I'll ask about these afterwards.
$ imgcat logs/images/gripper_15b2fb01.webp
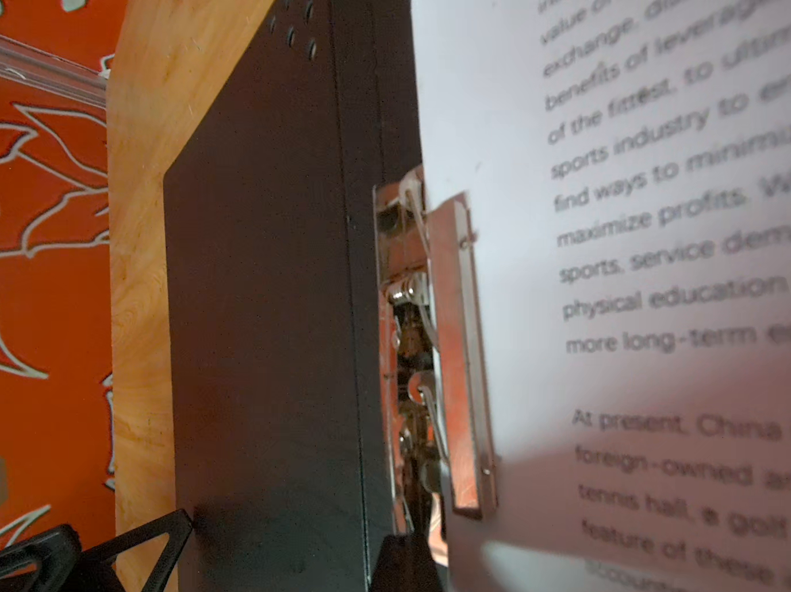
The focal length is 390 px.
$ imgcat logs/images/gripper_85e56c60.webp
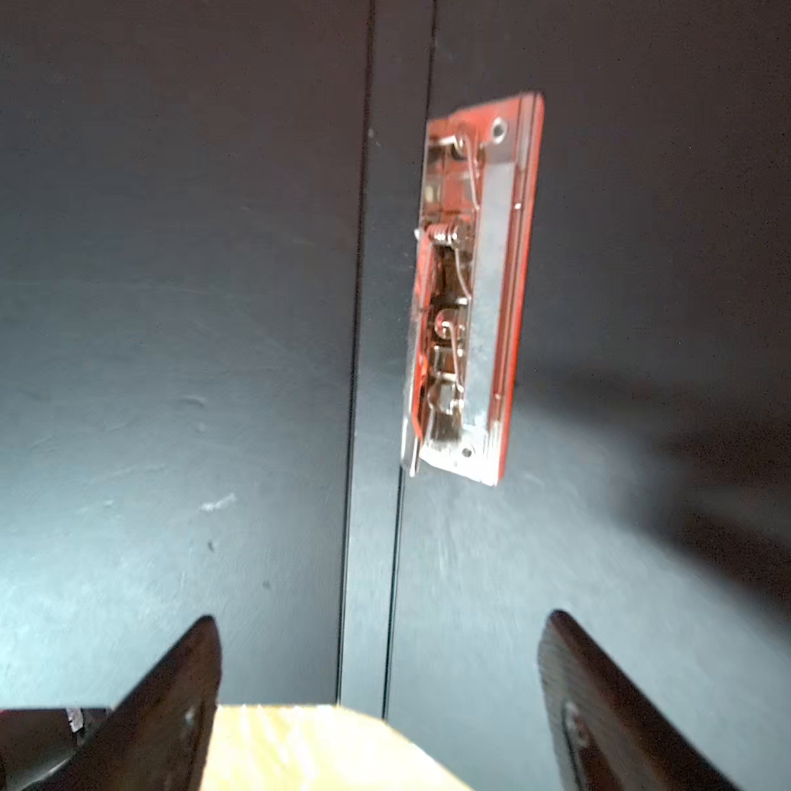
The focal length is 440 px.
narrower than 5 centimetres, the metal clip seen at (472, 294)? Yep
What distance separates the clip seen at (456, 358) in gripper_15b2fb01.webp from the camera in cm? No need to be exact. The depth is 9 centimetres.
